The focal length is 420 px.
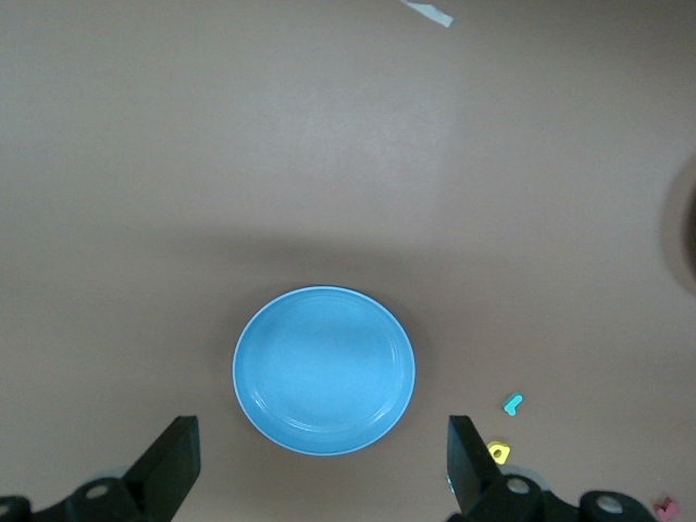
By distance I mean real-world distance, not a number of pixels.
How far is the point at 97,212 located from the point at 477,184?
40.3 cm

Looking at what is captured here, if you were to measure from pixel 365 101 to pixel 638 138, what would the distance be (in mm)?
292

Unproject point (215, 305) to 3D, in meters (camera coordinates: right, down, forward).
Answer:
(-0.150, 0.043, 0.465)

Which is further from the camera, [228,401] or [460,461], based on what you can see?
[228,401]

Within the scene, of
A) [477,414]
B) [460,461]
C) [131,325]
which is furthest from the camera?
[477,414]

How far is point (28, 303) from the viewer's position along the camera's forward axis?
45.8 centimetres

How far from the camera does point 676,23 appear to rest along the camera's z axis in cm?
42.1

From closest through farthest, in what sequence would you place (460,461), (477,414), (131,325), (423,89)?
(460,461) → (423,89) → (131,325) → (477,414)

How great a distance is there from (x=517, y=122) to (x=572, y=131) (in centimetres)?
6.1

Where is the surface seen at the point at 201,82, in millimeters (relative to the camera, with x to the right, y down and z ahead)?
(-150, -184, 419)

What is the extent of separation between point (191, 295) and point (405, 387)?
257 millimetres

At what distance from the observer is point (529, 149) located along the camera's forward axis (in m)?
0.441

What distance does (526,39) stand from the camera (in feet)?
1.377

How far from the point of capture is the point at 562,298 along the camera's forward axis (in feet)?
1.557

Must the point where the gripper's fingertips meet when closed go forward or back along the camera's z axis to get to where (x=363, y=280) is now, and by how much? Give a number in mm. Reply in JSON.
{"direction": "forward", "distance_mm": 300}

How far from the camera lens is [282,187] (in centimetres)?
44.2

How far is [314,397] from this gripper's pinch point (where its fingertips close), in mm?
336

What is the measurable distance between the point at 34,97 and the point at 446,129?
0.416 m

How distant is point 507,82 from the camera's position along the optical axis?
1.402ft

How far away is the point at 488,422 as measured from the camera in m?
0.502

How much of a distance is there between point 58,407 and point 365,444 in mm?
358

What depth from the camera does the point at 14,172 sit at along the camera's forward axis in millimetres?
431

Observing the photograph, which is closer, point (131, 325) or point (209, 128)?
point (209, 128)

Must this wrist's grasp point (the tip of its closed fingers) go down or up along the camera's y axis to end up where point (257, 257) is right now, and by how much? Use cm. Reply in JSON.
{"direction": "up", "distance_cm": 7.2}

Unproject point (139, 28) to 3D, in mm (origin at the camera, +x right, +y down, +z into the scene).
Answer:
(-207, -231, 407)

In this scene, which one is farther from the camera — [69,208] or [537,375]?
[537,375]

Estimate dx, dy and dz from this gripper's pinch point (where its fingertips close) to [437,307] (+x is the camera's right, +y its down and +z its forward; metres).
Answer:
(0.107, -0.016, 0.308)
